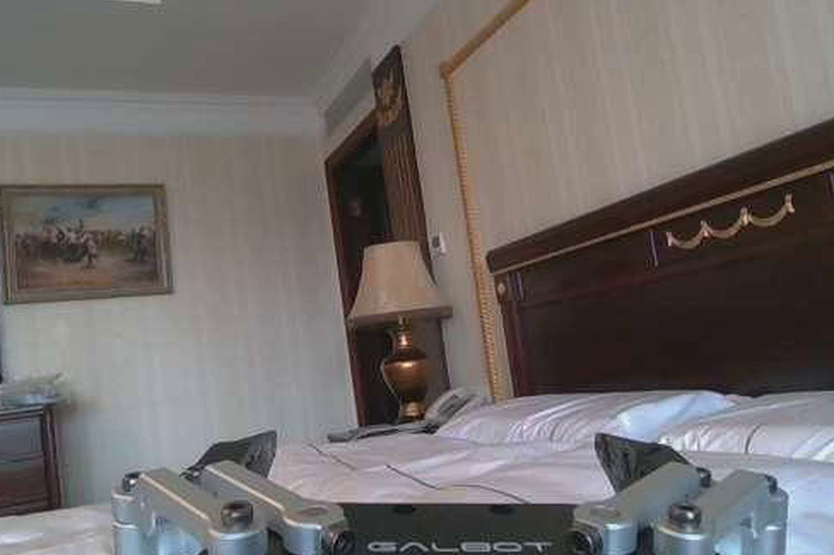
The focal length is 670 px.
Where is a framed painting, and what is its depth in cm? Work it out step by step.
Position in the image: (76, 239)
Opposite edges: (81, 185), (88, 298)
Size in the image = sqrt((88 - 81)**2 + (298 - 185)**2) = 113 px
True size ~ 60.6 cm
Distance = focal length * true size / size in the image = 670 * 60.6 / 113 = 359.3 cm
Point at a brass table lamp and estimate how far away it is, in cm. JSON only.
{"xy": [399, 294], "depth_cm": 264.9}
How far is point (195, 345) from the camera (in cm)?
368.0
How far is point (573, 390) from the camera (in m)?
2.079
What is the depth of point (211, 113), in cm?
391.0
